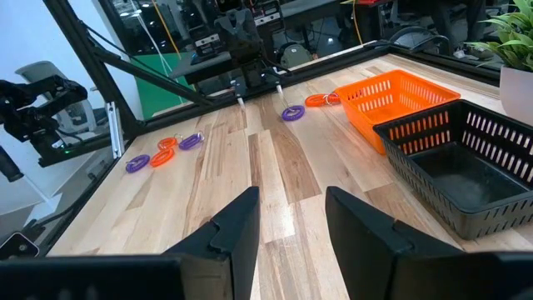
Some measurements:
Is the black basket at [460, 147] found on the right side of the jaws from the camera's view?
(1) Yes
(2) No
(1)
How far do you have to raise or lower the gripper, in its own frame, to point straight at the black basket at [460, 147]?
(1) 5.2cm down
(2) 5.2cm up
(1)
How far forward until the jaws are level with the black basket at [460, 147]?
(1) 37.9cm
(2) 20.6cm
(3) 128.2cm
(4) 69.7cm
(2)
